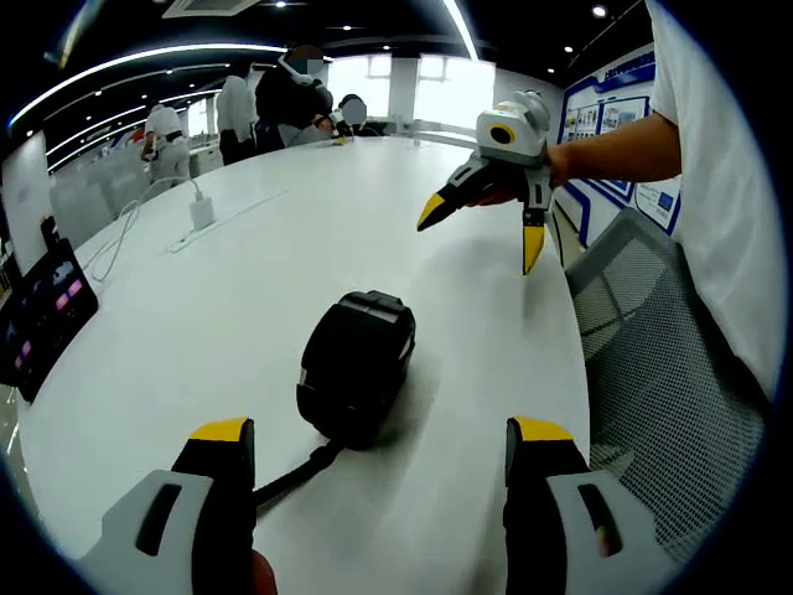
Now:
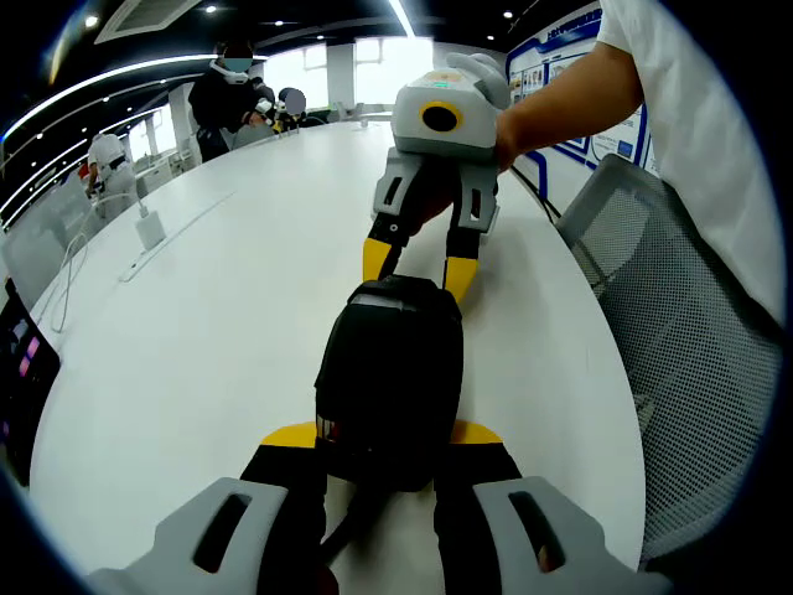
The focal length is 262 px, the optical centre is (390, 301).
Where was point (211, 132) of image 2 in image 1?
[269, 126]
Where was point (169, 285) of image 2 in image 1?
[216, 261]
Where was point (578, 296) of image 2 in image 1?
[563, 333]
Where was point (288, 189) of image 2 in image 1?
[333, 197]
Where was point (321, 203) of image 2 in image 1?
[359, 216]
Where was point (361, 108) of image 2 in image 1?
[418, 124]
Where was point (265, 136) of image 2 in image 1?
[321, 139]
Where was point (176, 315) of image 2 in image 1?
[220, 286]
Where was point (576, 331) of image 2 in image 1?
[551, 362]
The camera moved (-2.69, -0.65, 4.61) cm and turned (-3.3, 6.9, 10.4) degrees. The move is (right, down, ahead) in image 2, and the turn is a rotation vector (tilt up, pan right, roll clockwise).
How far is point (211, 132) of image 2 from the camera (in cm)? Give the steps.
In image 1: (269, 126)
Lens distortion: too large to triangulate
Depth ≈ 89.6 cm
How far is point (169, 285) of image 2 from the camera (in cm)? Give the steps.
In image 1: (216, 261)
Lens distortion: too large to triangulate
Depth ≈ 21.6 cm
